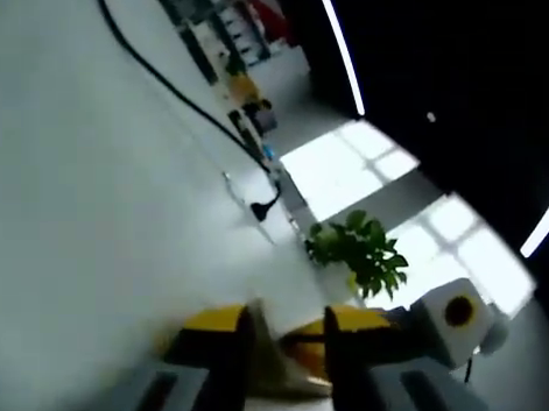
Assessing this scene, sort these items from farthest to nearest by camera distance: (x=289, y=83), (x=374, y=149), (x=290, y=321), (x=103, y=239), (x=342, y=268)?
1. (x=289, y=83)
2. (x=374, y=149)
3. (x=342, y=268)
4. (x=290, y=321)
5. (x=103, y=239)

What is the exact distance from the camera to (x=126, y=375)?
5.5cm

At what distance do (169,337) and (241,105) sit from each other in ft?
9.984

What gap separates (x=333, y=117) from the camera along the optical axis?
14.847 ft

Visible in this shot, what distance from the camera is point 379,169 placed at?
3.330m

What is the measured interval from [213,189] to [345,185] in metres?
3.309

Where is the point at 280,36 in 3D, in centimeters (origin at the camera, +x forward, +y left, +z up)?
(397.9, -6.5, 331.6)

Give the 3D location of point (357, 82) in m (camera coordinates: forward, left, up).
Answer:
(3.303, -1.267, 1.925)

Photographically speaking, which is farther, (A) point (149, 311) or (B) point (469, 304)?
(B) point (469, 304)

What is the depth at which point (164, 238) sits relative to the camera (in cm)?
13.0

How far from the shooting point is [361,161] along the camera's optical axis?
3.562 metres

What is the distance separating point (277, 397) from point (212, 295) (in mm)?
87

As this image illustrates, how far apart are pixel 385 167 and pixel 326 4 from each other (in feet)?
8.411

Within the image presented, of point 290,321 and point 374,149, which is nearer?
point 290,321

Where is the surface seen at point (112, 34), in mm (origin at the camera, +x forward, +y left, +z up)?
(150, 158, 160)

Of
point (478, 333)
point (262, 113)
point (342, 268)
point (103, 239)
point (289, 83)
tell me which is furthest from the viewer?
point (289, 83)

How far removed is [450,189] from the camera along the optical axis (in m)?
2.603

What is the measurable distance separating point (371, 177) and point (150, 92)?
11.309ft

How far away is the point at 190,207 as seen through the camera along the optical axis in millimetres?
186

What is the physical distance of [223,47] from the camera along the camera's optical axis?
2.305m

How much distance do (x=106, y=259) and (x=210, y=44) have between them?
9.620 feet

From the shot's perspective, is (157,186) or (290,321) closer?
(157,186)

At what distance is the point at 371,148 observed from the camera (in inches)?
143.48
